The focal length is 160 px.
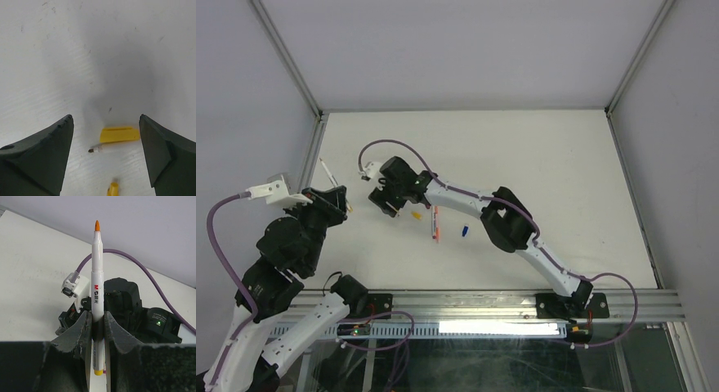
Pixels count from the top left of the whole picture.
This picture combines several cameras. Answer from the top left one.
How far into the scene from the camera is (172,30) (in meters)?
0.159

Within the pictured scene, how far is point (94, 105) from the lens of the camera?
0.172 metres

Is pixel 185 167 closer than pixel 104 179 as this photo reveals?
Yes

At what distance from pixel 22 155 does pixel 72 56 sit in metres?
0.127

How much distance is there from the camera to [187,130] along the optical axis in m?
0.163

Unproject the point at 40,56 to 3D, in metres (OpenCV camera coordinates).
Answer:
(-0.062, -0.044, 0.175)

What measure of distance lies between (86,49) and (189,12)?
11.3 cm

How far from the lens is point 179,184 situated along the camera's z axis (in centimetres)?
6.8

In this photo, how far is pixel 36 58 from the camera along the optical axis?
0.576 feet

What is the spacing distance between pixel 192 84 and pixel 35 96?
0.552ft

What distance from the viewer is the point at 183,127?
0.537ft

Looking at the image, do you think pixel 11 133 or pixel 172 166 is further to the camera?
pixel 11 133

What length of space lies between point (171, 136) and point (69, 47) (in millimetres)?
133

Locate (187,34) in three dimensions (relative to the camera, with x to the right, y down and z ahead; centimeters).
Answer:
(9.2, -6.6, 15.7)

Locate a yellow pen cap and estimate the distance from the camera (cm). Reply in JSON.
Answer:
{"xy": [119, 134], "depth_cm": 16.6}

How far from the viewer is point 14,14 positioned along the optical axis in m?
0.175

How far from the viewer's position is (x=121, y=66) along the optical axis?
0.546 feet

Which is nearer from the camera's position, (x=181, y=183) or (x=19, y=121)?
(x=181, y=183)
